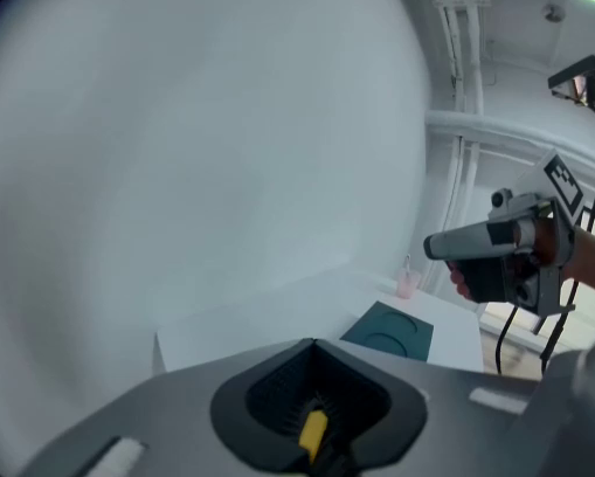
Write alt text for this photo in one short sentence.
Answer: A hand holds a grey device beside a white table with a dark teal square on it.
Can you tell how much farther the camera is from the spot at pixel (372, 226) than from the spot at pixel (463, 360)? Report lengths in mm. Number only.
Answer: 556
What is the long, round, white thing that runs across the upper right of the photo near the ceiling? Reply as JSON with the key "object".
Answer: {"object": "pipe"}
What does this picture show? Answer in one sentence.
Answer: A wide-angle view past a dark gripper shows a white table against a pale wall with a dark teal mat on it, while a hand at the right holds a grey device with a black-and-white marker.
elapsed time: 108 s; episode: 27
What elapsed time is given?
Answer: 108 s
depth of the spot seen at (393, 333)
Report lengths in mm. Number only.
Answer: 278
